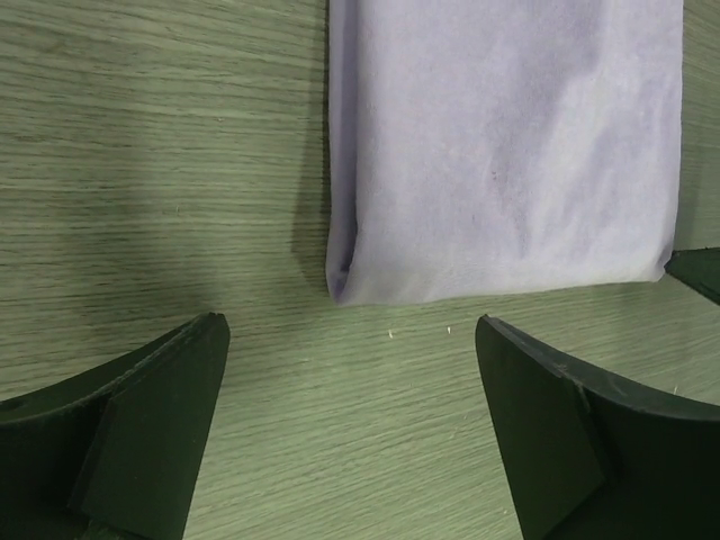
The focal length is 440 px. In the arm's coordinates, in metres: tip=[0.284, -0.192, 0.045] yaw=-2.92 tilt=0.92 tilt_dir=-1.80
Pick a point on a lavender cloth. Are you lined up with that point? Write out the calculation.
Lavender cloth: pixel (506, 129)
Spot straight below the gripper: (311, 312)
Gap right in the image ≈ 0.080 m
Gap up in the image ≈ 0.075 m
Image right, in the arm's axes = (cos(yaw), sin(yaw)) = (cos(-2.92), sin(-2.92)) = (-0.976, -0.220)
Image up, in the arm's axes = (-sin(yaw), cos(yaw)) = (0.220, -0.976)
Move = gap right × image right + gap up × image up = 0.080 × (-0.976, -0.220) + 0.075 × (0.220, -0.976) = (-0.062, -0.091) m
New position = tip + move = (0.284, -0.192) + (-0.062, -0.091) = (0.222, -0.283) m
Length of the move = √((-0.062)² + (-0.091)²) = 0.110 m
Lined up (within 0.02 m)? 0.110 ≥ 0.02, so no
